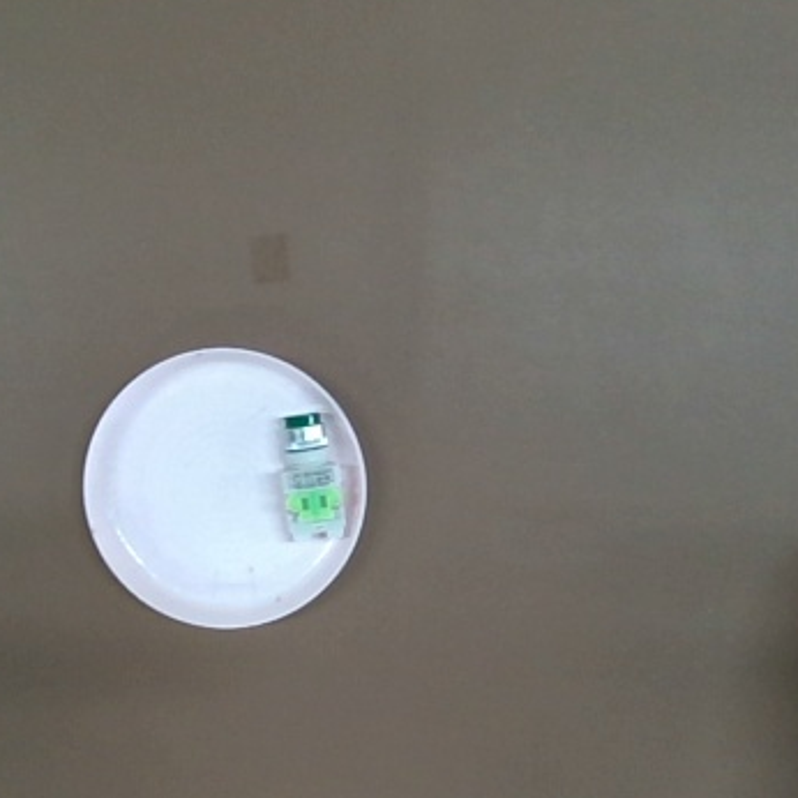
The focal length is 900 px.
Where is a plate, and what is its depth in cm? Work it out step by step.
Position in the image: (185, 497)
Edges: (84, 488), (365, 488)
Span in pixels = 365 - 84 = 281 px
Actual span: about 18.6 cm
Distance = focal length * actual span / span in pixels = 900 * 18.6 / 281 = 59.6 cm
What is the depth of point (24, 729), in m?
0.63
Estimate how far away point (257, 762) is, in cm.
63.3
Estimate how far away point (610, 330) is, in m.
0.58
